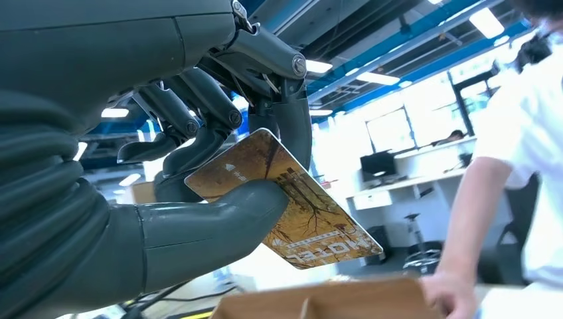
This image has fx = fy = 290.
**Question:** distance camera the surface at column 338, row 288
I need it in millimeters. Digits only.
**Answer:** 244

